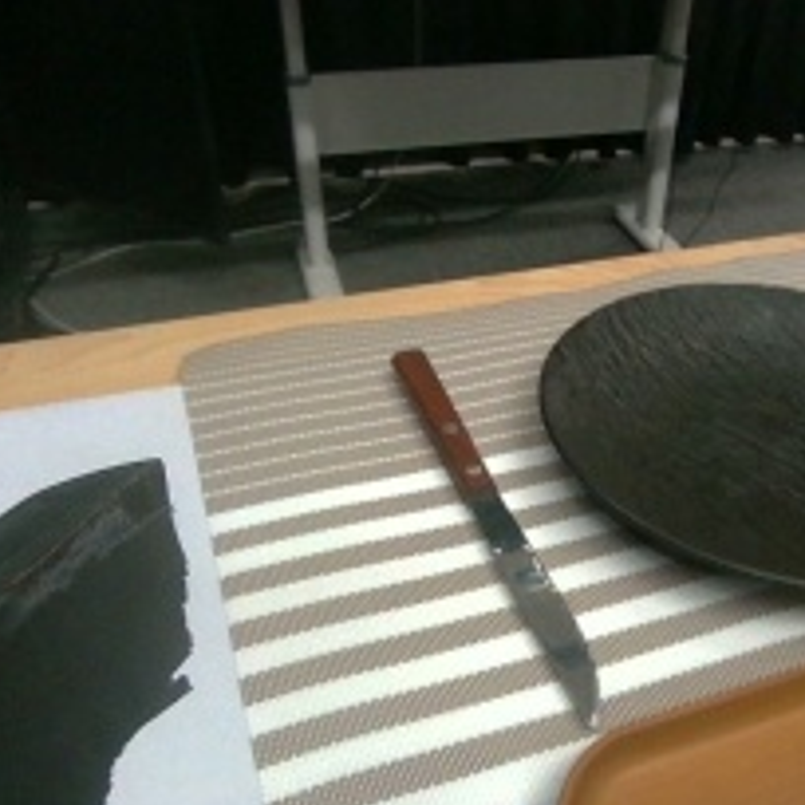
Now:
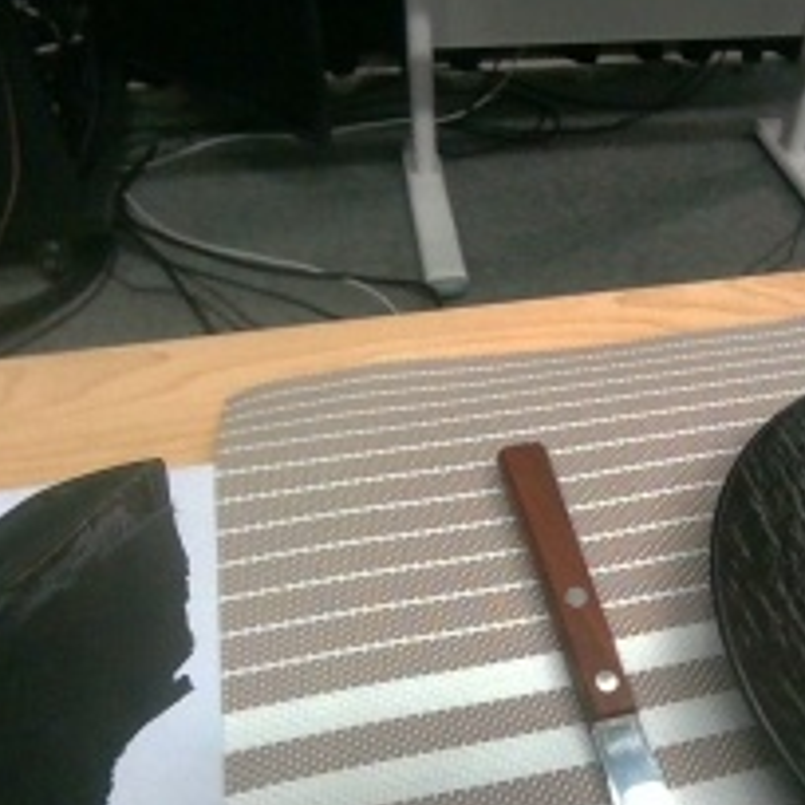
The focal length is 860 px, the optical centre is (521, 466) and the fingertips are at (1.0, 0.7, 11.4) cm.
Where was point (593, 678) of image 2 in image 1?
[464, 469]
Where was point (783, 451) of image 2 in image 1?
[589, 336]
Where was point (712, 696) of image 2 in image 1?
[551, 482]
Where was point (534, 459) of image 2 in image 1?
[417, 359]
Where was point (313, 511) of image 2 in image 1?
[258, 404]
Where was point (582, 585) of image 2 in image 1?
[454, 422]
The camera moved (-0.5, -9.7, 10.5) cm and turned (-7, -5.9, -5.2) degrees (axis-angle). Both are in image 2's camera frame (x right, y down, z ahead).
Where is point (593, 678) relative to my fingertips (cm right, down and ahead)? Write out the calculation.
Match in image 1: (464, 469)
Lens distortion: small
Without the rotation = (464, 469) rotated by (7, 5.9, 5.2) degrees = (557, 362)
Disparity in y = 362 - 678 = -316 px
Pixels from centre = 362 - 466 = -104 px
Depth = (focal length * move down - pixels from centre * move ahead) / disparity = (860 * (-9.7) - (-104) * 10.5) / (-316) = (-8342 - (-1092)) / (-316) = -7250 / (-316) = 22.9 cm
Right of the camera = (x - centre x) * depth / focal length = (593 - 521) * 22.9 / 860 = 1.9 cm
Down from the camera = (y - centre y) * depth / focal length = (678 - 466) * 22.9 / 860 = 5.6 cm
Offset = (right, down, depth) - fingertips = (1.9, 5.6, 22.9) - (1.0, 0.7, 11.4) = (0.9, 4.9, 11.5) cm
Between the fingers? no
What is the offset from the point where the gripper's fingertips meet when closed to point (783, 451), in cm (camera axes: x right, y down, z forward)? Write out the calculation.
Match in image 1: (589, 336)
Lens distortion: small
Without the rotation = (589, 336) rotated by (7, 5.9, 5.2) degrees = (699, 234)
Disparity in y = 234 - 451 = -217 px
Pixels from centre = 234 - 466 = -232 px
Depth = (focal length * move down - pixels from centre * move ahead) / disparity = (860 * (-9.7) - (-232) * 10.5) / (-217) = (-8342 - (-2436)) / (-217) = -5906 / (-217) = 27.2 cm
Right of the camera = (x - centre x) * depth / focal length = (783 - 521) * 27.2 / 860 = 8.3 cm
Down from the camera = (y - centre y) * depth / focal length = (451 - 466) * 27.2 / 860 = -0.5 cm
Offset = (right, down, depth) - fingertips = (8.3, -0.5, 27.2) - (1.0, 0.7, 11.4) = (7.3, -1.2, 15.8) cm
Between the fingers? no
